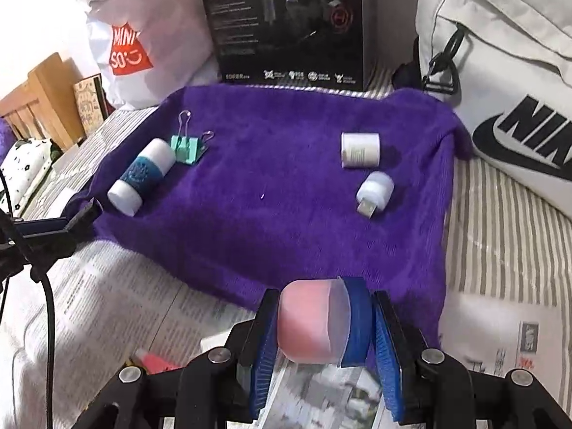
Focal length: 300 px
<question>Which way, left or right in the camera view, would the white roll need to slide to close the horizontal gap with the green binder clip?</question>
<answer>Left.</answer>
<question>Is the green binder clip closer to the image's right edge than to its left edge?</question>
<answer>No.</answer>
